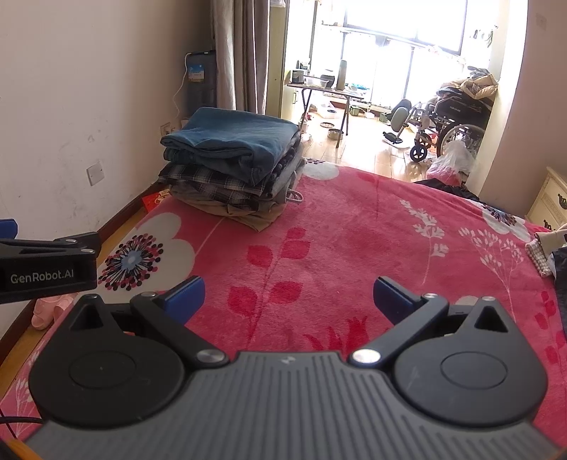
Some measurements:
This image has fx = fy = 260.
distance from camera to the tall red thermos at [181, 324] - Not in frame
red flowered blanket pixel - [337, 248]
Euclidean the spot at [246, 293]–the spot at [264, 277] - 4.9 cm
